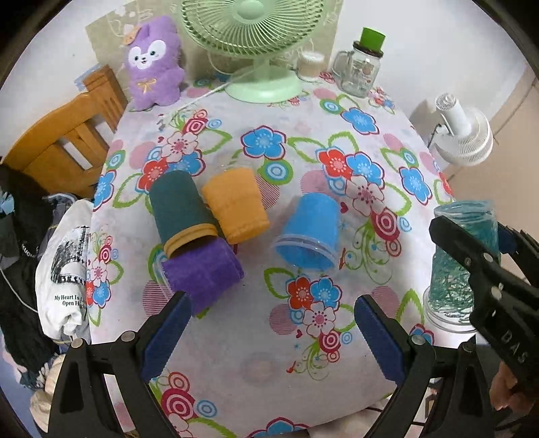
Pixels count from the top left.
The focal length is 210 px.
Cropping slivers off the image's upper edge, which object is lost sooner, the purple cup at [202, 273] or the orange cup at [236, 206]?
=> the orange cup
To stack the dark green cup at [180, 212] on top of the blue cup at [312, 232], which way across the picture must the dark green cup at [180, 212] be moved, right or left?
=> right
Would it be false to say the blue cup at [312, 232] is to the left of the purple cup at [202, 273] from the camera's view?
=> yes
